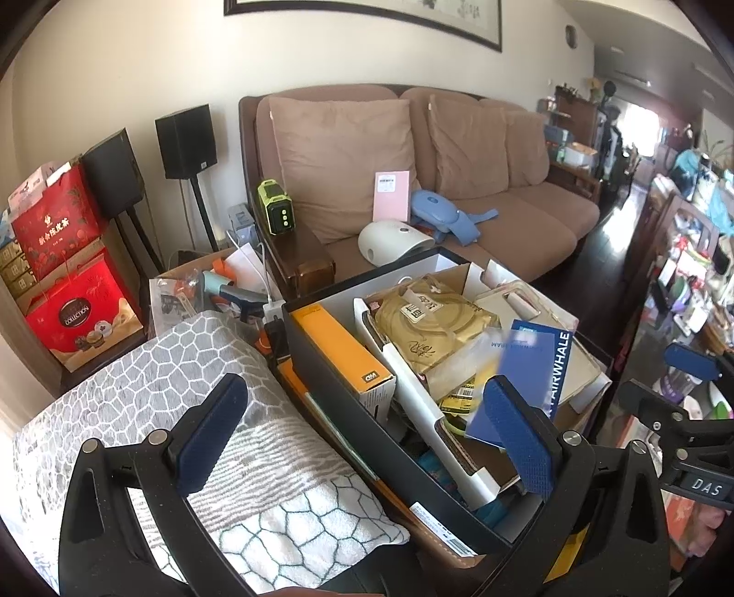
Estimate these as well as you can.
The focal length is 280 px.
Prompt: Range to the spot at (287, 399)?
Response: 32.5 cm.

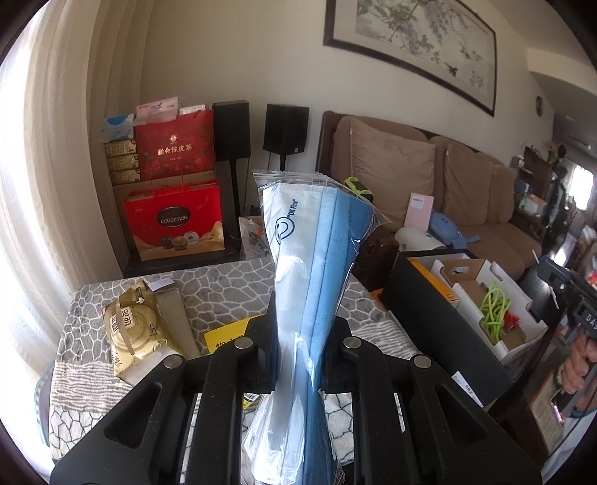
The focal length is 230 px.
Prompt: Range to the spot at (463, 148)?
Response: 117.2 cm.

